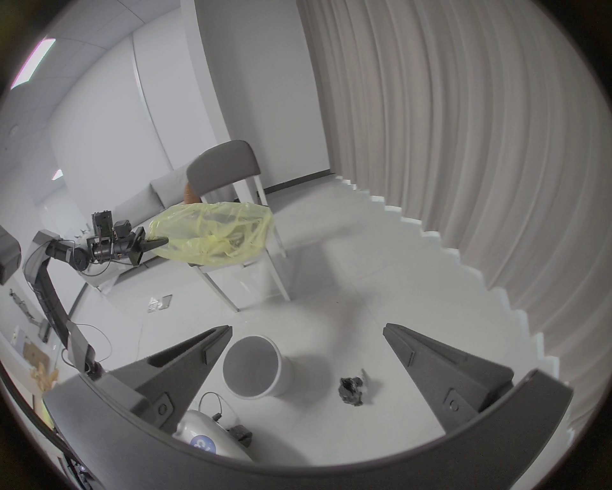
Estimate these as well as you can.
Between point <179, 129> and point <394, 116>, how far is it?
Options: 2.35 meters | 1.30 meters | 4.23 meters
2.35 meters
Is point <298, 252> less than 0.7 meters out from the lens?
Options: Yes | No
No
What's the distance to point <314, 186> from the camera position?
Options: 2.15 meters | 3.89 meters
2.15 meters
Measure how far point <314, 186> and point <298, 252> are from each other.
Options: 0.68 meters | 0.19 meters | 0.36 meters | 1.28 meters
1.28 meters
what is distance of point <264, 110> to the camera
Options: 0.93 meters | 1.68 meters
1.68 meters
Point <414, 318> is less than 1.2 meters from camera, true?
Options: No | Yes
Yes
